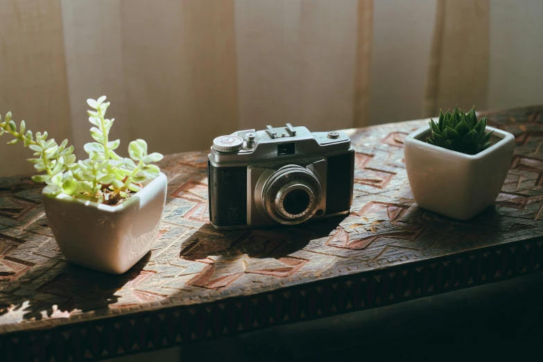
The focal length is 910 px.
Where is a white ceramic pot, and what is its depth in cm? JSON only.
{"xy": [107, 228], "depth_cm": 68.0}
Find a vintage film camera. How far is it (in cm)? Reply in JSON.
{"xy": [279, 176], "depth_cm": 73.6}
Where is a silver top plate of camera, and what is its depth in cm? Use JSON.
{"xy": [277, 145], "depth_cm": 74.6}
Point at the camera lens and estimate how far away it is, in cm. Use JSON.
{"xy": [291, 195], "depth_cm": 74.7}
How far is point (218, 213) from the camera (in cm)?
76.0
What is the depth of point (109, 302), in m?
0.676
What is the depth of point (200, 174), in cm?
87.0
